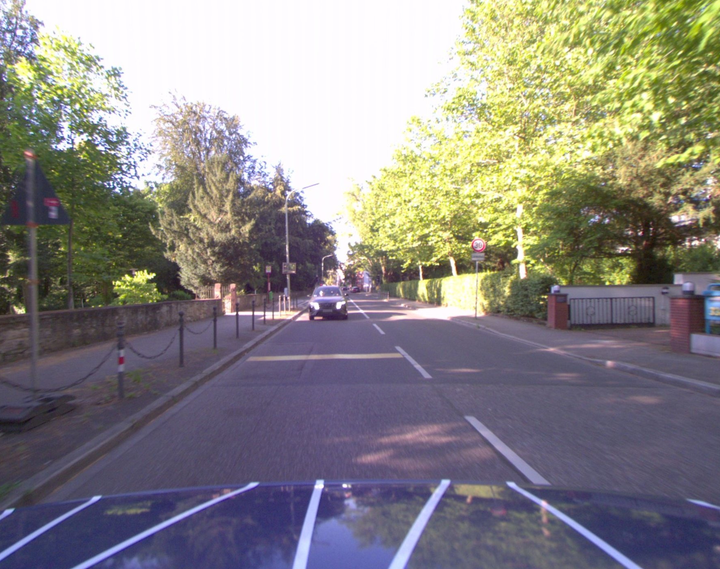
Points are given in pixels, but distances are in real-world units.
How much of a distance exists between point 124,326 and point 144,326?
1074mm

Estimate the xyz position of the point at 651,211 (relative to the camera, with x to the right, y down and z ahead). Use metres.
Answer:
(10.34, -2.61, 14.83)

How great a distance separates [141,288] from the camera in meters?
14.8

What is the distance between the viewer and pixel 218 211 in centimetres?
2136

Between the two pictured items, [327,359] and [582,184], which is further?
[582,184]

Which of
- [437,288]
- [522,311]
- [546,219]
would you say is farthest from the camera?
[437,288]

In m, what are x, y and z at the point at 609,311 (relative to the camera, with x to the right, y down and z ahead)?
(8.22, 0.93, 13.55)

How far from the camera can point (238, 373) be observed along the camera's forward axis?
7.37 meters

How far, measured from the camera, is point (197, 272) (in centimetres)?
2191

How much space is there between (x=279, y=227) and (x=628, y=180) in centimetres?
3547

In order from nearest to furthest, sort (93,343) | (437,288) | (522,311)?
(93,343) → (522,311) → (437,288)

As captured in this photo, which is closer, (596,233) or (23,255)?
(23,255)

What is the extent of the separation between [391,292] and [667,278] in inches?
1430

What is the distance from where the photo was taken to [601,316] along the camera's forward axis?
1354 cm

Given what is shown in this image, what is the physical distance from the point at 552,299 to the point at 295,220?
34482mm

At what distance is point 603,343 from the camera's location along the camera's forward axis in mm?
10486

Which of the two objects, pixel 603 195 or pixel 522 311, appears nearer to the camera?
pixel 603 195

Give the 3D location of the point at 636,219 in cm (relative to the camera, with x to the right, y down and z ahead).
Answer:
(966, -230, 1456)

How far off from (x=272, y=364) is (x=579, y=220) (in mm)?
11660

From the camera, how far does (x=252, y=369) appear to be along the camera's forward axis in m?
7.58

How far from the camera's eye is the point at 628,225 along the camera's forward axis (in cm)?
1465

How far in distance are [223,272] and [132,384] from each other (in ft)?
53.4

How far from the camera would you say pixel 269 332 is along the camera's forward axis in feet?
42.6
